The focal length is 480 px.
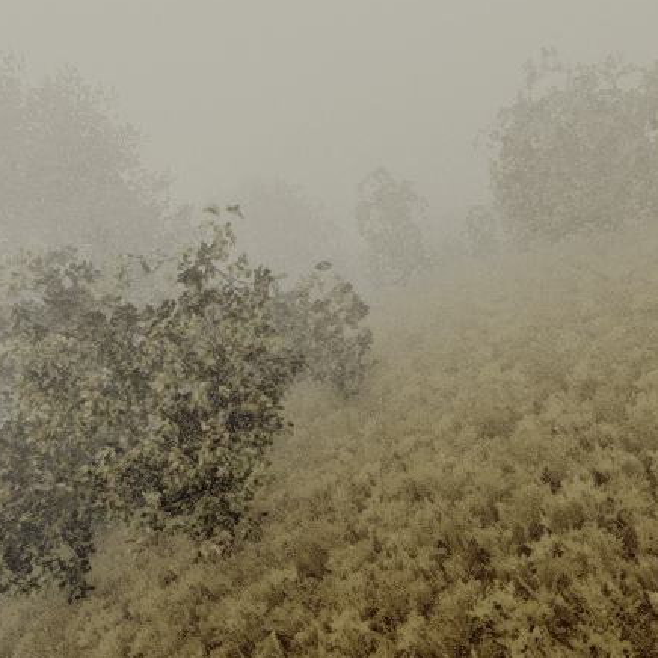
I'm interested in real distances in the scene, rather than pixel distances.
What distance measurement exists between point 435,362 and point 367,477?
588 centimetres

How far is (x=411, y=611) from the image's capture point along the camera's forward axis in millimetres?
5393

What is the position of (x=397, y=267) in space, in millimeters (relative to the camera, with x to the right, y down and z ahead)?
(4114, -3717, 29582)

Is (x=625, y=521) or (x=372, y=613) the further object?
(x=372, y=613)

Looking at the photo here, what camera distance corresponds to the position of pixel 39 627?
9.21 meters

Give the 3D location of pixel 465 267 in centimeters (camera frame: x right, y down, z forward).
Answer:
(784, -354, 2830)

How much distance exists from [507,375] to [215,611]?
291 inches

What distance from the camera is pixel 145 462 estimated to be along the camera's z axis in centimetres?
778

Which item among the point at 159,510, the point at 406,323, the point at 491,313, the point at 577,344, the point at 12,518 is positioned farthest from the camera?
the point at 406,323

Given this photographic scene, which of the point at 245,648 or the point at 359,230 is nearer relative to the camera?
the point at 245,648

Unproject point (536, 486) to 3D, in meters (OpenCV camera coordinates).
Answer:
(2.75, 2.11, 6.58)

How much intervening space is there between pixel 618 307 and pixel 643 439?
572cm

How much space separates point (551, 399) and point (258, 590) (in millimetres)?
5910

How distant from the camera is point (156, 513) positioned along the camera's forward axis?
7.12 meters

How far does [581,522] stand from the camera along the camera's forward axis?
6.27m

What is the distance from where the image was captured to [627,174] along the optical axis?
1688 centimetres

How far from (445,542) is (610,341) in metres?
5.63

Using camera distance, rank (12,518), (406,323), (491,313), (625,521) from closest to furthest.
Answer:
(625,521) < (12,518) < (491,313) < (406,323)

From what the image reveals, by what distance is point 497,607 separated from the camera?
18.3 feet

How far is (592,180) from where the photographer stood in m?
18.1

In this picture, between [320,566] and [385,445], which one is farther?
[385,445]

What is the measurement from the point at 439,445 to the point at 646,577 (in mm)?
4214
